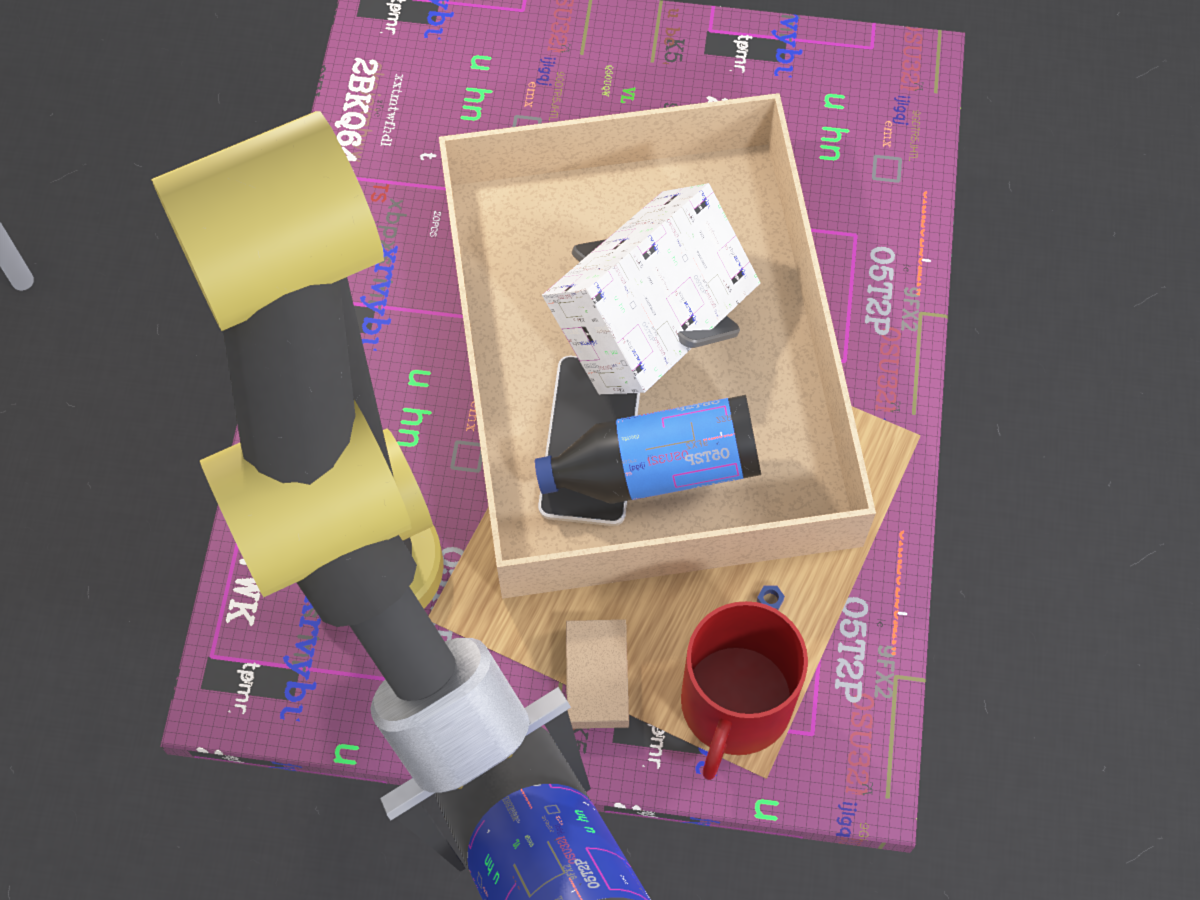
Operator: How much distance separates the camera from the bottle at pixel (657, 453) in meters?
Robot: 1.40m
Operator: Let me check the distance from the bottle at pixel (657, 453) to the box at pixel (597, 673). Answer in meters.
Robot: 0.18m
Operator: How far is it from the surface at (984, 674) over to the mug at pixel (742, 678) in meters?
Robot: 0.73m
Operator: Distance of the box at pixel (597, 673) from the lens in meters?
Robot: 1.39m
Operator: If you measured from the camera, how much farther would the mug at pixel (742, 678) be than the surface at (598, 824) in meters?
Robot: 0.33m
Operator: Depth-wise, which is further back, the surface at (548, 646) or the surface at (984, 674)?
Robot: The surface at (984, 674)
